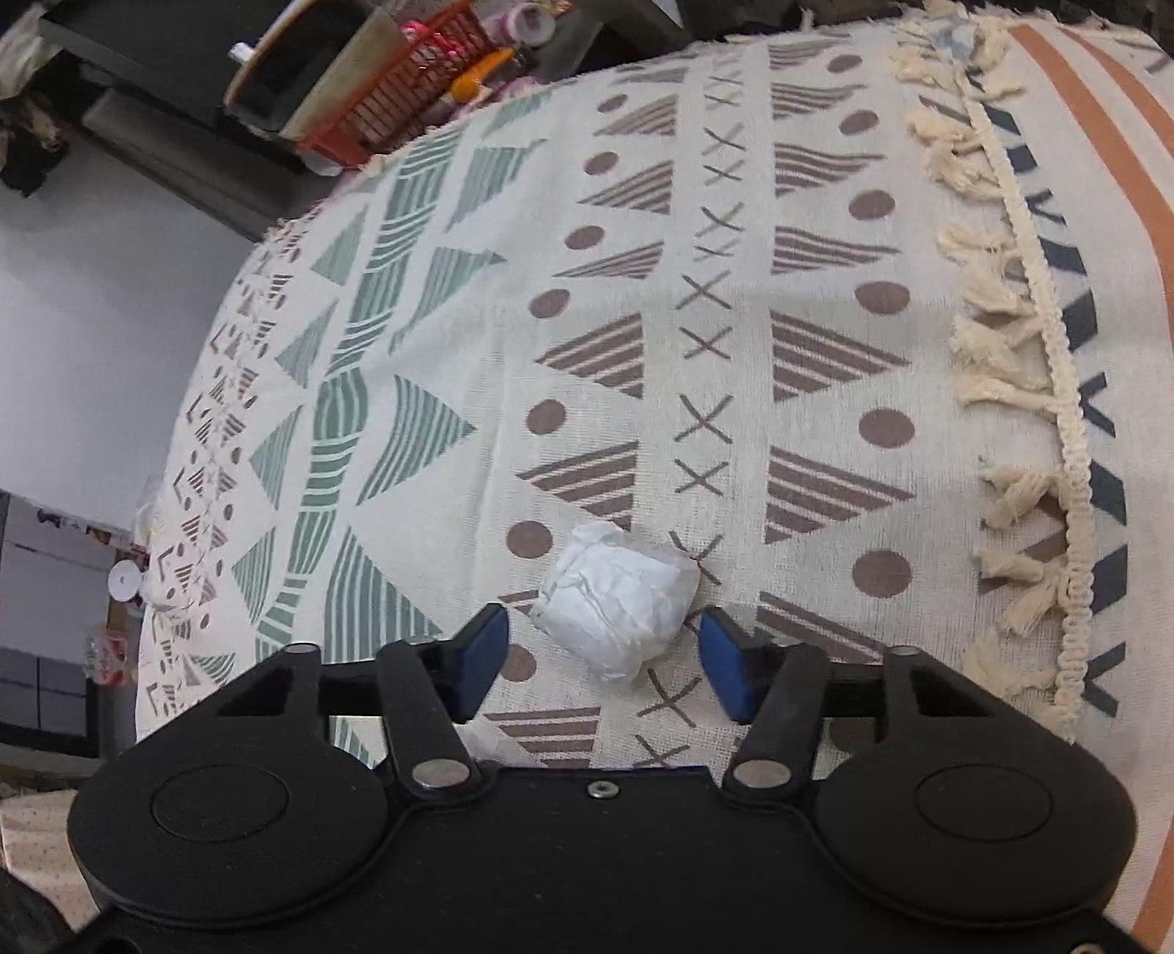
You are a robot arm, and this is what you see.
The answer for where the basket at (396, 87) is vertically in the image relative to the tasselled fringe is up.
The horizontal direction the patterned cloth at (733, 293) must move in the image to reach the basket at (396, 87) is left.
To reach the crumpled white paper ball, the basket at (396, 87) would have to move horizontally in the image, toward the right.
Horizontal move in the image needed to bring the patterned cloth at (733, 293) to the tasselled fringe: right.
For the patterned cloth at (733, 293) versus the basket at (396, 87) in the camera frame, the vertical direction is down.
the basket at (396, 87) is the destination; in depth from the camera, the tasselled fringe goes farther
The crumpled white paper ball is the target; the vertical direction the patterned cloth at (733, 293) needs to travel in the image is down.
